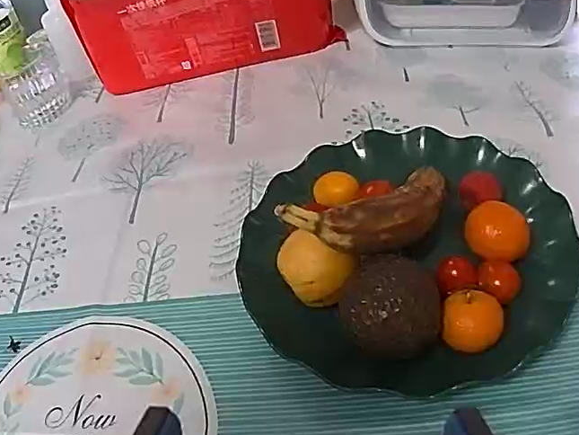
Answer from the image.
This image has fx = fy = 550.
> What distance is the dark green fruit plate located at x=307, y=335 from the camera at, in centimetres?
34.4 centimetres
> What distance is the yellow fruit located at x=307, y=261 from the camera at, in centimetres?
34.3 centimetres
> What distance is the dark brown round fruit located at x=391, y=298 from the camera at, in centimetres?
31.0 centimetres
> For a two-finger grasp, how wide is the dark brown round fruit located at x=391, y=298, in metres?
0.059 metres
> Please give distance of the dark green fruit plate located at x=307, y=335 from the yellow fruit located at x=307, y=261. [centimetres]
4.6 centimetres
